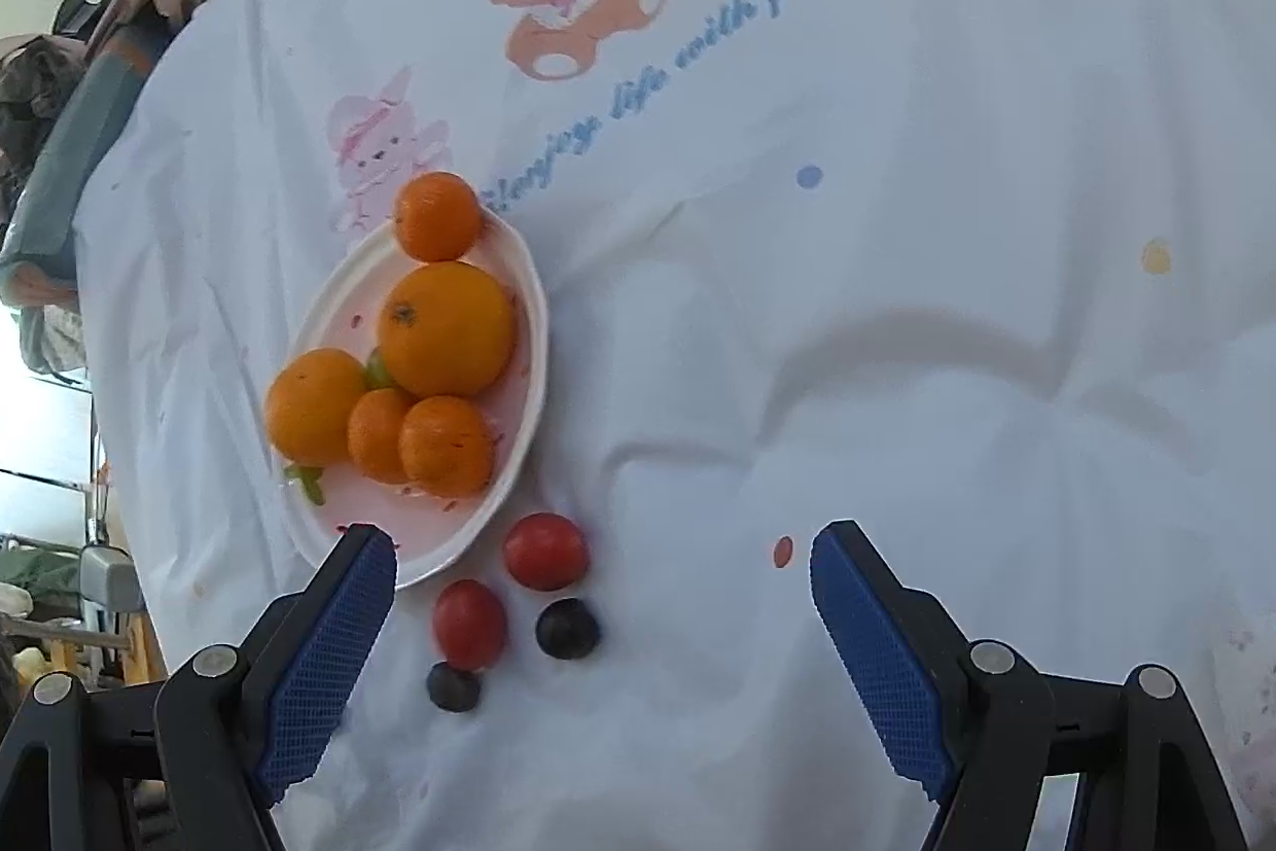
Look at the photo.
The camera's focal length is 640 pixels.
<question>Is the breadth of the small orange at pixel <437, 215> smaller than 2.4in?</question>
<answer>yes</answer>
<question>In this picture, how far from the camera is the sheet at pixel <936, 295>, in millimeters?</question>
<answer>186mm</answer>
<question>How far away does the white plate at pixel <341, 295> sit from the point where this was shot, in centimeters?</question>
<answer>35.4cm</answer>
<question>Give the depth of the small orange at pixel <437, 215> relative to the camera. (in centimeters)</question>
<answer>27.3cm</answer>
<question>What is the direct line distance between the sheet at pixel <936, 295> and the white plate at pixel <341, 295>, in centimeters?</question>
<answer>31.4cm</answer>
